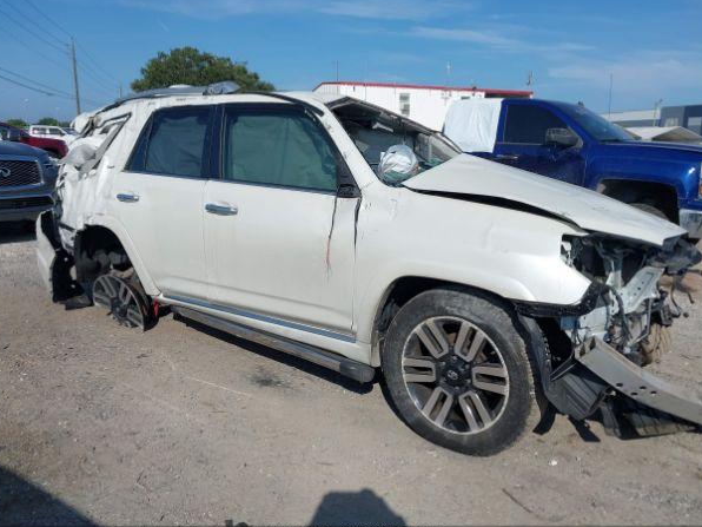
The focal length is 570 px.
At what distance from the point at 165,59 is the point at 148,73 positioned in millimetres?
1517

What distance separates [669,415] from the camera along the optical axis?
9.53 ft

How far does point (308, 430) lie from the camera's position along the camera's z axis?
338cm

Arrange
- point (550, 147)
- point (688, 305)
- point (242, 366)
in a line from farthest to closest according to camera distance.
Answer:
point (550, 147) > point (688, 305) > point (242, 366)

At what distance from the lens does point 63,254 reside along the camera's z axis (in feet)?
17.5

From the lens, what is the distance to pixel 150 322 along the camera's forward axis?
4.98 m

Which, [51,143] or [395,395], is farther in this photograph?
[51,143]

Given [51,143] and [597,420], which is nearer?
[597,420]

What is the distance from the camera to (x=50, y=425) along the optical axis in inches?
135

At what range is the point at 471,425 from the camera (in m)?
3.03

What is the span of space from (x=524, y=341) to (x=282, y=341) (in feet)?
5.19

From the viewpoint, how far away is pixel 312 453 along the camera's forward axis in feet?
10.4

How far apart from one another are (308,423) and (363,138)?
6.13ft

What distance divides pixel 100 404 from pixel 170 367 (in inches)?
25.1

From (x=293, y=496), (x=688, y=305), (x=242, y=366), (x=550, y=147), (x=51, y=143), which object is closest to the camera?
(x=293, y=496)

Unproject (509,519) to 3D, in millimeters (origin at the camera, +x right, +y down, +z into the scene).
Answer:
(732, 1180, 2639)

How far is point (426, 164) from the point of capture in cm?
414

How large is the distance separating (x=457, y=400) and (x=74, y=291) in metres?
4.17

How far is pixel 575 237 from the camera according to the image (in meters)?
2.88

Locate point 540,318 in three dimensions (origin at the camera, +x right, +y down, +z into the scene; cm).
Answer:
(104, 31, 314)

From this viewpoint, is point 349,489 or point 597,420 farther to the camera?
point 597,420

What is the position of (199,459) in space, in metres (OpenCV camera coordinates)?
(-0.81, 1.05, 3.10)

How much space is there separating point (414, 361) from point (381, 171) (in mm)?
1122
